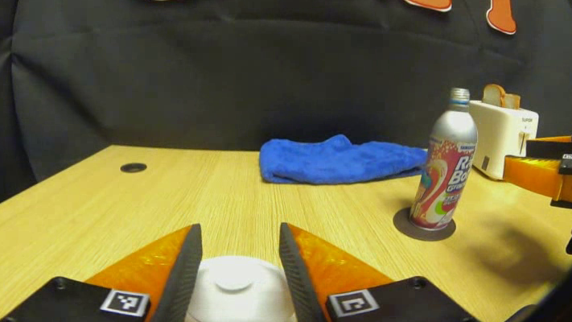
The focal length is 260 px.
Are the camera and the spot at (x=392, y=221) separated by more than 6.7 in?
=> yes
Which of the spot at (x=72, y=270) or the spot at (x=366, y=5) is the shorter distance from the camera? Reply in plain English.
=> The spot at (x=72, y=270) sits closer.
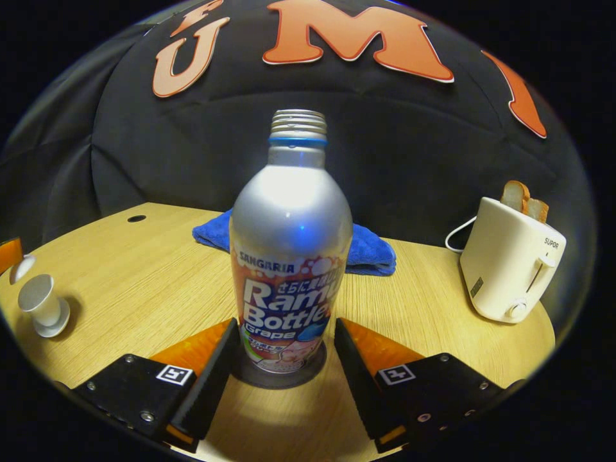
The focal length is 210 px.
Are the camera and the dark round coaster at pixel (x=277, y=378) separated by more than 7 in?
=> no
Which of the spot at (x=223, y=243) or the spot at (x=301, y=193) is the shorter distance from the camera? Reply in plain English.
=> The spot at (x=301, y=193) sits closer.
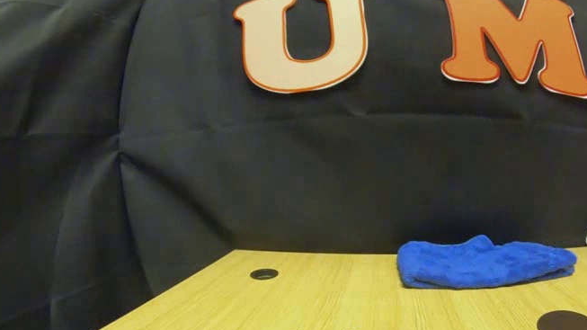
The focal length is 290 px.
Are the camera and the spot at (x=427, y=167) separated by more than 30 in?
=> no
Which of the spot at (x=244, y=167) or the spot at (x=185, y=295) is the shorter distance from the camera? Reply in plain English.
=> The spot at (x=185, y=295) sits closer.
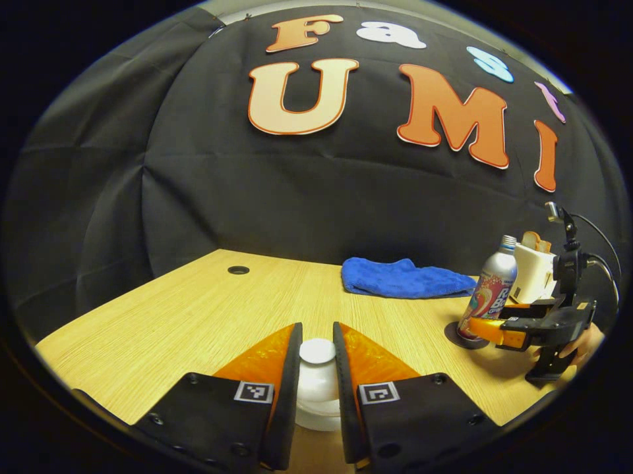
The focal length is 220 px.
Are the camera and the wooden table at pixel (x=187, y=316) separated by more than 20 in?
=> no
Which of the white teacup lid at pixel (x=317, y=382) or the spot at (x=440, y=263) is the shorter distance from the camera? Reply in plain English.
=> The white teacup lid at pixel (x=317, y=382) sits closer.
